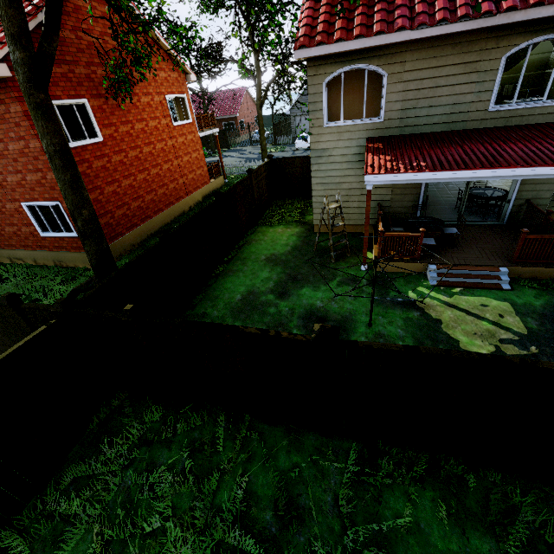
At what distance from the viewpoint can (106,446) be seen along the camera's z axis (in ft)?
16.5

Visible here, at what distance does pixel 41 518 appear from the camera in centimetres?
440

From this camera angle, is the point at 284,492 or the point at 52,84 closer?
the point at 284,492

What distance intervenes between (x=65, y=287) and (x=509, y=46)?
52.2ft

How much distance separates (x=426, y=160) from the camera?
7.53 m

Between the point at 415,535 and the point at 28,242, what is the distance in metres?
15.7

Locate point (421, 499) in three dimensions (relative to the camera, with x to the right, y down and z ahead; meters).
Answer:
(2.14, 3.28, 4.08)

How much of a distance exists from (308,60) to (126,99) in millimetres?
8177

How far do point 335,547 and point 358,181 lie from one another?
10267 millimetres

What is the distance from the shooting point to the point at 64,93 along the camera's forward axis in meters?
9.55

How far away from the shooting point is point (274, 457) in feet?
15.6

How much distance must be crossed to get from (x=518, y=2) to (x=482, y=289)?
7309 millimetres

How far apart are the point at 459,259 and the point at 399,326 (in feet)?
11.3

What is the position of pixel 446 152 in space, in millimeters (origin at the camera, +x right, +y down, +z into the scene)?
(4725, -3468, 7734)

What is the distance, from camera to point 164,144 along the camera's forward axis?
47.4 ft

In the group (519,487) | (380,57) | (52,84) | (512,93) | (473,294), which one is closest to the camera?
(519,487)

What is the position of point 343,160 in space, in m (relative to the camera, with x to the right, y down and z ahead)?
(2.47, -4.33, 10.31)

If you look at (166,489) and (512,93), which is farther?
(512,93)

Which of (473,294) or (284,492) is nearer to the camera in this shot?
(284,492)

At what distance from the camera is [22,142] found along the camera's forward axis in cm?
907

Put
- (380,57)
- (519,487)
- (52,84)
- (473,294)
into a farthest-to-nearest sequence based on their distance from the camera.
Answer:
(52,84)
(380,57)
(473,294)
(519,487)

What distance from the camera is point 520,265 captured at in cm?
791

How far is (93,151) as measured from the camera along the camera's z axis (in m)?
10.7
